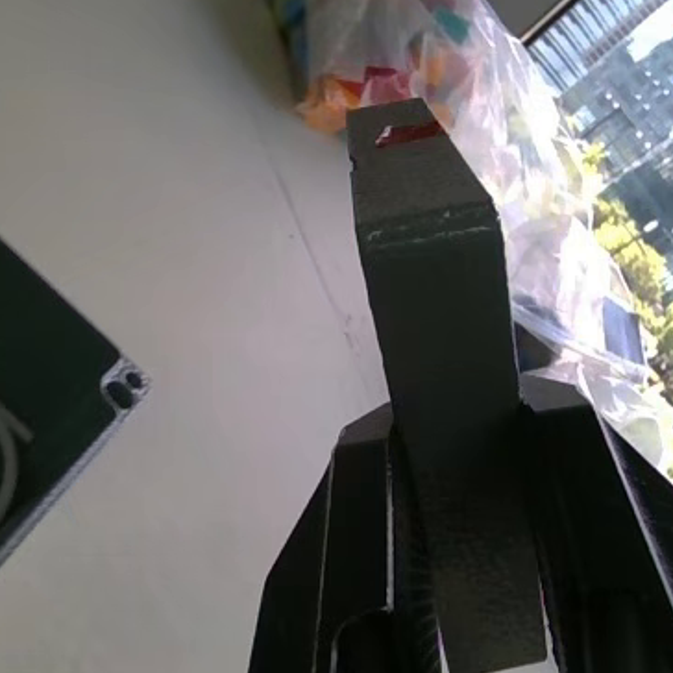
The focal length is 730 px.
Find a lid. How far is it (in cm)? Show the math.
Position in the image: (446, 415)
Endpoints: (391, 397), (518, 375)
Span in the image = √((518 - 391)² + (397 - 375)²) = 129 px
True span ≈ 1.5 cm
Distance = focal length · true span / span in the image = 730 · 1.5 / 129 = 8.5 cm
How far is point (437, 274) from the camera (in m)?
0.08
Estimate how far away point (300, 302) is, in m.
0.36
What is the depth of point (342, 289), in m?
0.41
